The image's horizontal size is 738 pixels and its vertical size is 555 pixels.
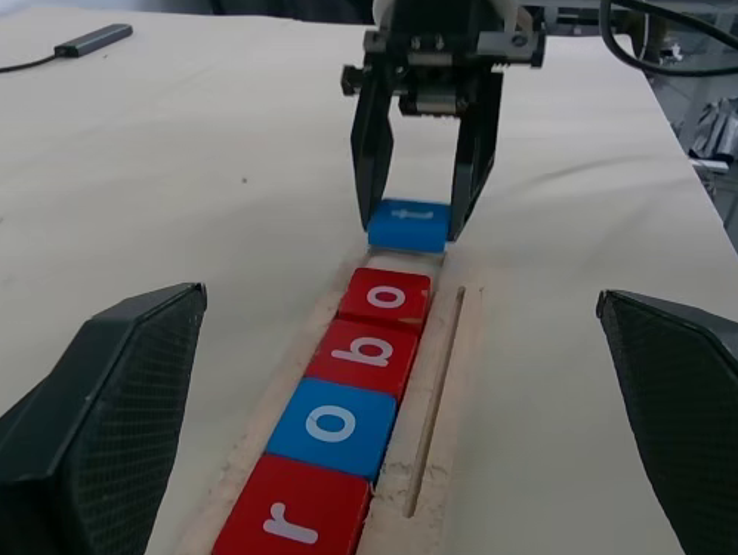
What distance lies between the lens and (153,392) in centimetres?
7.7

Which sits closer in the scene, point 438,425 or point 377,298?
point 438,425

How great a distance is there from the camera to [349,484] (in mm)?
145

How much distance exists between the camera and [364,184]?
9.90 inches

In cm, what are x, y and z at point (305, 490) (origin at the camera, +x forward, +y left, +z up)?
(14.3, 1.6, -5.3)

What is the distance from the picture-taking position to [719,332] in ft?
0.24

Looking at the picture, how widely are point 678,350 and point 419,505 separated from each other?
8.7 cm

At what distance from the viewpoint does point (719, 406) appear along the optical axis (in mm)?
69

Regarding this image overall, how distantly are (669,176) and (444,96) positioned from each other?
172mm

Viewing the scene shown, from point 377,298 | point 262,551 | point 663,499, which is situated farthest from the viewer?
point 377,298

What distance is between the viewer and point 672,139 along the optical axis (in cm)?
38.7

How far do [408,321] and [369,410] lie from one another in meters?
0.04

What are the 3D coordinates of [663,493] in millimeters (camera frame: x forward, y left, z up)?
(82, -42, -31)

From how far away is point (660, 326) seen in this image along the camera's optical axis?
0.08 meters

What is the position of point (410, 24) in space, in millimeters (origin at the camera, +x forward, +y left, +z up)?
(227, -16, 100)

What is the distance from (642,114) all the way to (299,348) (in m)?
0.34

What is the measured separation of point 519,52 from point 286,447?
0.17 m

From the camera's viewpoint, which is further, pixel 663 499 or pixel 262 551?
pixel 262 551

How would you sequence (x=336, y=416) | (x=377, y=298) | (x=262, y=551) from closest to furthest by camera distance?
(x=262, y=551), (x=336, y=416), (x=377, y=298)

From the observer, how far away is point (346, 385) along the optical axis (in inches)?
6.88

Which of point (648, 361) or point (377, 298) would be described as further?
point (377, 298)

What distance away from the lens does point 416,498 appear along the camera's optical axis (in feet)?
0.48
